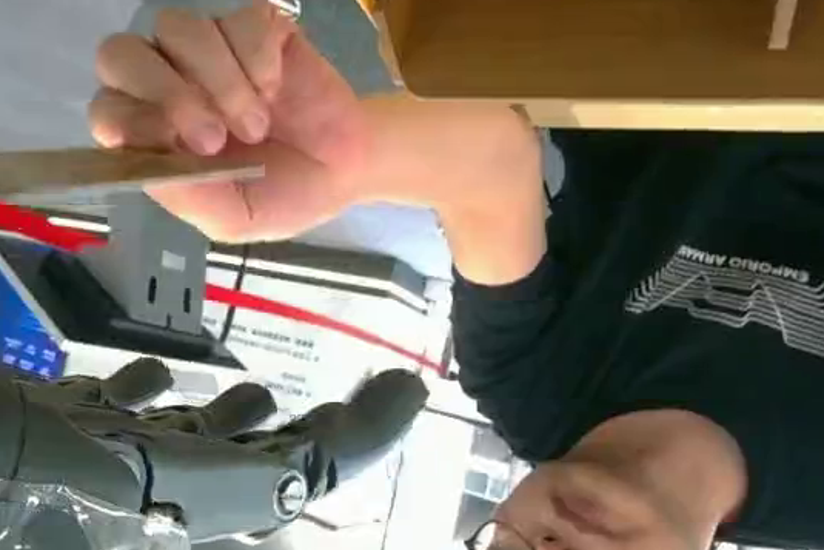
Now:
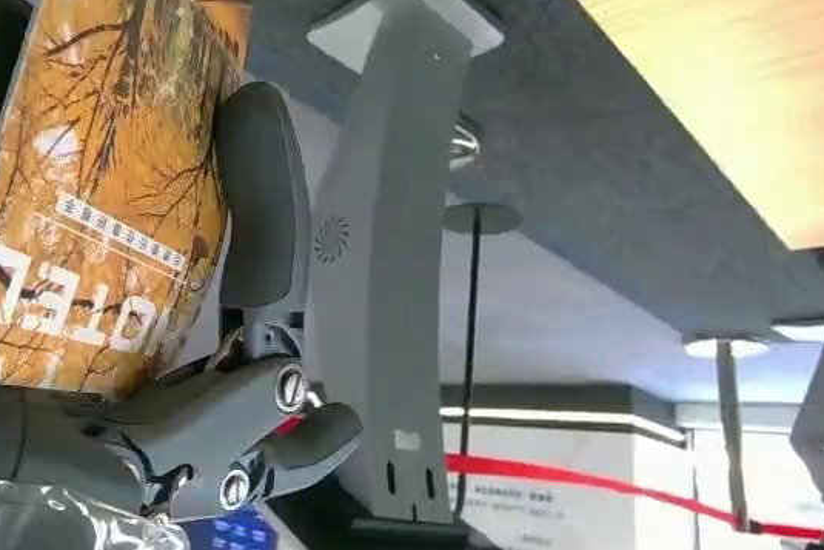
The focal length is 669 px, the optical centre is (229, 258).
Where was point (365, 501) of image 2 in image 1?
[123, 304]
